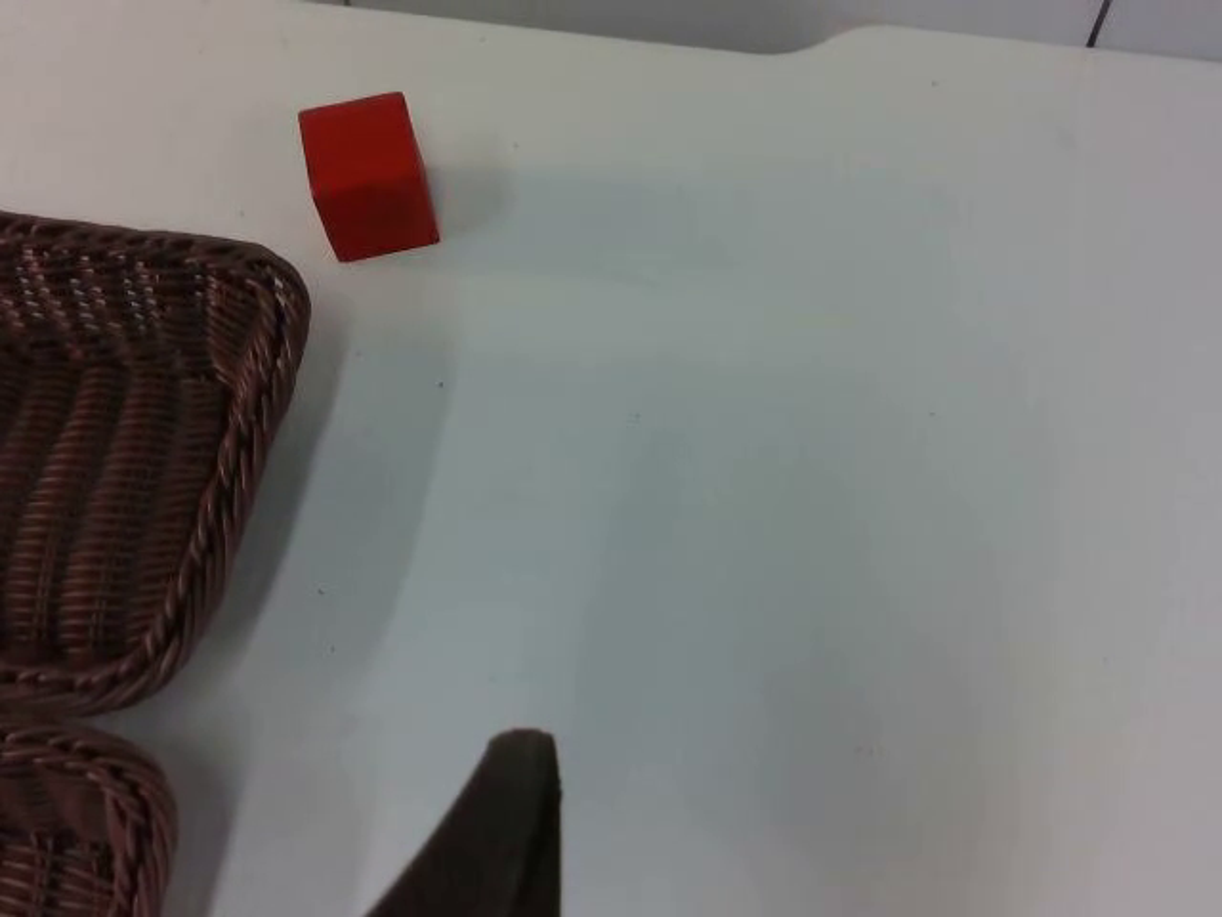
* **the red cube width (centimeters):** 4.9
